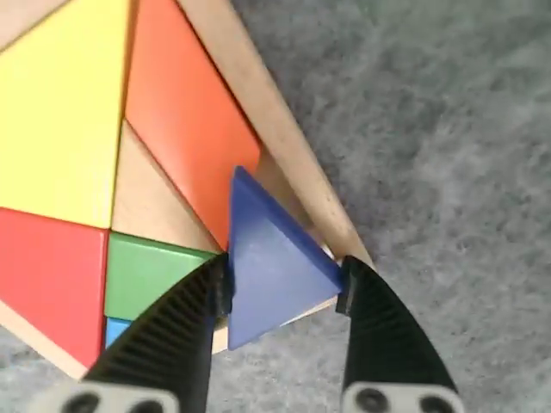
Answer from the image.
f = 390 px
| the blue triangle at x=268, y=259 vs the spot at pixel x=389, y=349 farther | blue triangle at x=268, y=259 |
